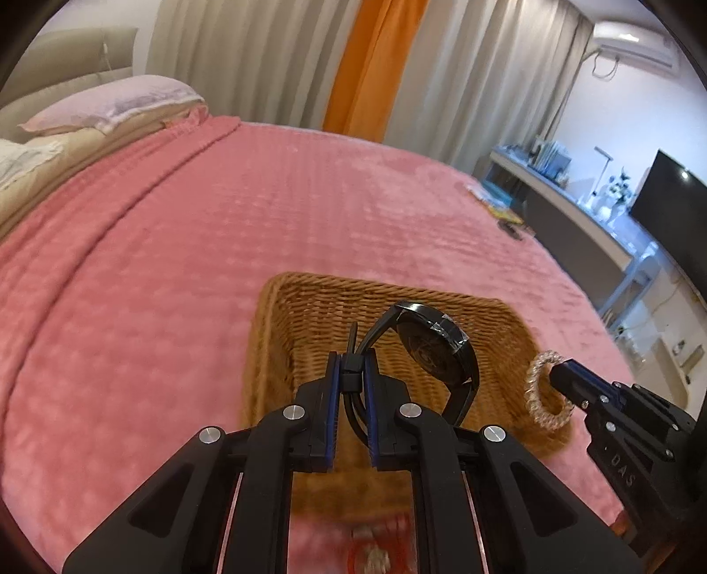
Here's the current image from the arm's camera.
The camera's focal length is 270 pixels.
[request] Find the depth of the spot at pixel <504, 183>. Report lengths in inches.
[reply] Approx. 73.9 in
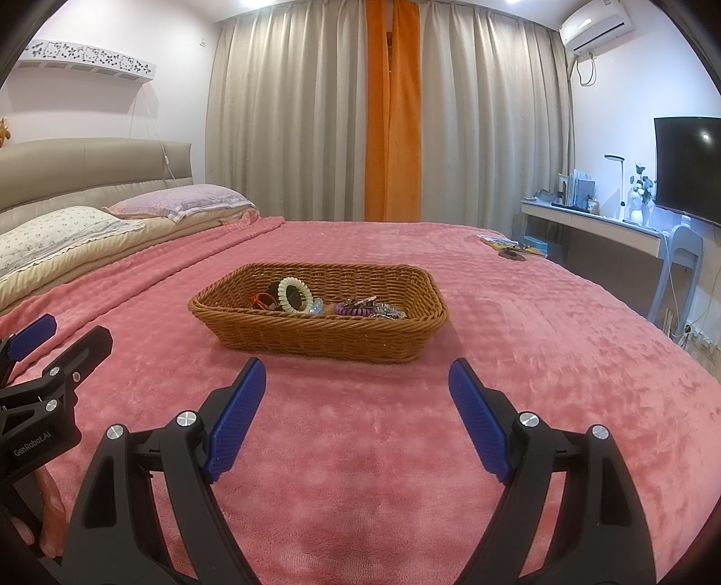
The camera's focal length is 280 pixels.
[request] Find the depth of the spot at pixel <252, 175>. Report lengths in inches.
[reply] Approx. 79.6 in
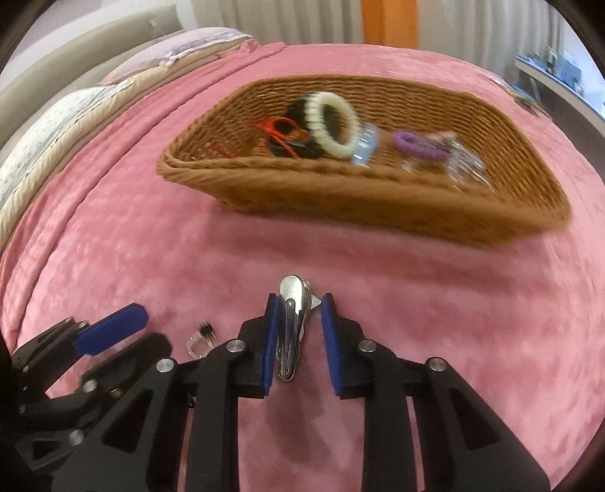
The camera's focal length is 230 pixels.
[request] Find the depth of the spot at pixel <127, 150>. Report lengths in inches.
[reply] Approx. 13.3 in
